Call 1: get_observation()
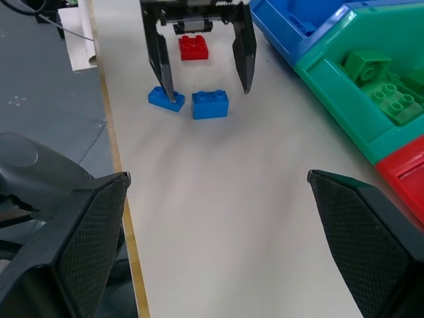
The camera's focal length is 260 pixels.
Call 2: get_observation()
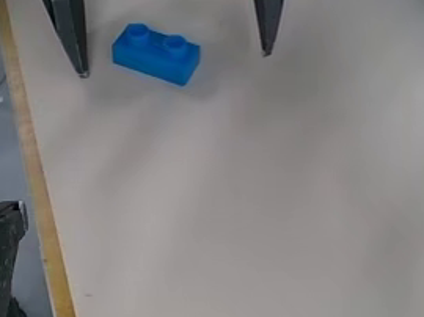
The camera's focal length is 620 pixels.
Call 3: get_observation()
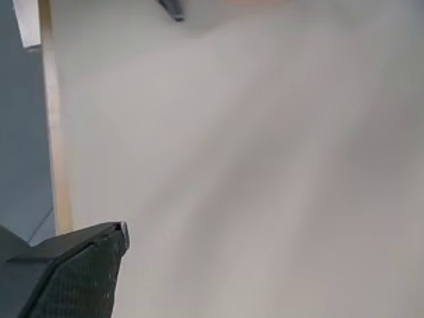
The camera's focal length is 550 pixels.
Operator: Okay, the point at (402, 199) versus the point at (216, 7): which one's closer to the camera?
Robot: The point at (402, 199)
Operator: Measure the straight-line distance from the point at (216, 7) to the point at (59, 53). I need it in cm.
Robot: 8.0 cm
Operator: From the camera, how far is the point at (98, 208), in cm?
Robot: 20.7 cm
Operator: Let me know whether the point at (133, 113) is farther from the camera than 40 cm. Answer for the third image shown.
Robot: No
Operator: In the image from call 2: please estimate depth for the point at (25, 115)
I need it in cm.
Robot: 23.2 cm
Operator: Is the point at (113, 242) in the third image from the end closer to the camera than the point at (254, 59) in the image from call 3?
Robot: Yes
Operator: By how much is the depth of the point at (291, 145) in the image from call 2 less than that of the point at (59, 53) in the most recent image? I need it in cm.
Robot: 4.4 cm
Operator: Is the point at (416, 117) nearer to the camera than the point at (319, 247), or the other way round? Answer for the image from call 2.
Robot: The point at (319, 247)
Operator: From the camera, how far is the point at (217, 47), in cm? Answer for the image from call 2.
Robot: 26.0 cm
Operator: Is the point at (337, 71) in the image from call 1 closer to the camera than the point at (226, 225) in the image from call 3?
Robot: No
